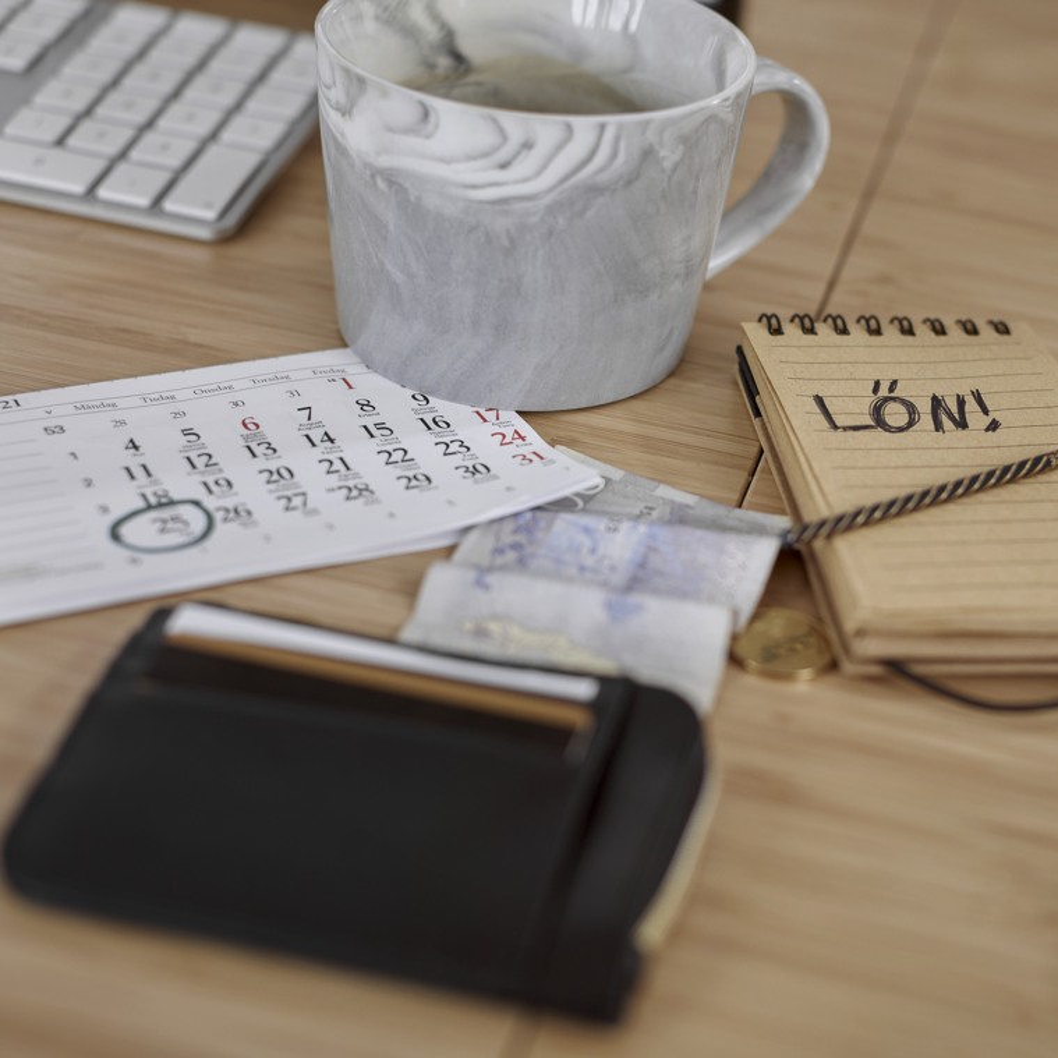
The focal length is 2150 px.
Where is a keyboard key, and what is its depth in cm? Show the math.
Location: (212, 183)
Opposite edges: (170, 213), (254, 152)
Size in pixels = sqrt((254 - 170)**2 + (213 - 152)**2) = 104 px
Real size ~ 2.8 cm
Depth = focal length * real size / size in pixels = 2150 * 2.8 / 104 = 57.9 cm
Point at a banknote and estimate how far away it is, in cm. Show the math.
Location: (573, 629)
Opposite edges: (418, 601), (725, 653)
Size in pixels = sqrt((725 - 418)**2 + (653 - 601)**2) = 311 px
Real size ~ 6.5 cm
Depth = focal length * real size / size in pixels = 2150 * 6.5 / 311 = 44.9 cm
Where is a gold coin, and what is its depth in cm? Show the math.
Location: (784, 644)
Opposite edges: (733, 639), (831, 651)
Size in pixels = sqrt((831 - 733)**2 + (651 - 639)**2) = 99 px
Real size ~ 2.1 cm
Depth = focal length * real size / size in pixels = 2150 * 2.1 / 99 = 45.6 cm
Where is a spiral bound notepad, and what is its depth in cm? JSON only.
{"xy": [976, 547], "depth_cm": 46.1}
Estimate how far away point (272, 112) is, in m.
0.607
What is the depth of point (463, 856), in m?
0.384
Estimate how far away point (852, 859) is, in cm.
41.4
